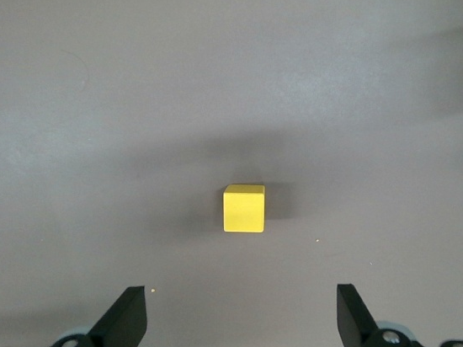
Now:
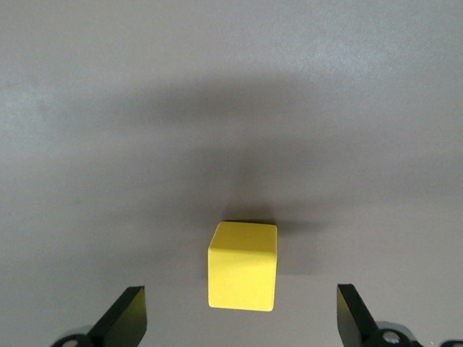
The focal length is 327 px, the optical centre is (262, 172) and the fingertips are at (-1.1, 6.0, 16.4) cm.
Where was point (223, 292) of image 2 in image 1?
[233, 220]
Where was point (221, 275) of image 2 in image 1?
[232, 210]
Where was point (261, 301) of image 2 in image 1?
[256, 225]
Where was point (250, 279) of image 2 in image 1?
[249, 211]
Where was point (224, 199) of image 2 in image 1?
[231, 170]
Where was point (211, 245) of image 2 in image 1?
[226, 191]
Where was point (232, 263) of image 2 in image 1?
[238, 201]
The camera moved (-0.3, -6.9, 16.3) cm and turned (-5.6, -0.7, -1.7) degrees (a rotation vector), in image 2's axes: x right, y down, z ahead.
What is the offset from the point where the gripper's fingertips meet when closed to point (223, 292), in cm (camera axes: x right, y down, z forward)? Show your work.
In image 1: (233, 220)
Lens distortion: small
With the camera's turn undone = (233, 220) rotated by (5.6, 0.7, 1.7) degrees = (236, 187)
Shift in y = 187 - 292 = -105 px
Pixels from centre = 187 - 172 = 15 px
Depth = (focal length × move down - pixels from centre × move ahead) / shift = (327 × (-6.9) - 15 × 16.3) / (-105) = (-2256.3 - 244.5) / (-105) = -2500.8 / (-105) = 23.8 cm
Right of the camera = (x - centre x) × depth / focal length = (223 - 262) × 23.8 / 327 = -2.8 cm
Down from the camera = (y - centre y) × depth / focal length = (292 - 172) × 23.8 / 327 = 8.7 cm
Offset = (right, down, depth) - fingertips = (-2.8, 8.7, 23.8) - (-1.1, 6.0, 16.4) = (-1.7, 2.7, 7.4) cm
If I closed now, would that point be between the fingertips? no
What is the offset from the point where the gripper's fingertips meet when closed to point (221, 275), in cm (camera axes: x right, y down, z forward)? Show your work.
In image 1: (232, 210)
Lens distortion: small
With the camera's turn undone = (232, 210) rotated by (5.6, 0.7, 1.7) degrees = (236, 177)
Shift in y = 177 - 275 = -98 px
Pixels from centre = 177 - 172 = 5 px
Depth = (focal length × move down - pixels from centre × move ahead) / shift = (327 × (-6.9) - 5 × 16.3) / (-98) = (-2256.3 - 81.5) / (-98) = -2337.8 / (-98) = 23.9 cm
Right of the camera = (x - centre x) × depth / focal length = (221 - 262) × 23.9 / 327 = -3.0 cm
Down from the camera = (y - centre y) × depth / focal length = (275 - 172) × 23.9 / 327 = 7.5 cm
Offset = (right, down, depth) - fingertips = (-3.0, 7.5, 23.9) - (-1.1, 6.0, 16.4) = (-1.9, 1.5, 7.5) cm
If I closed now, would that point be between the fingertips? no
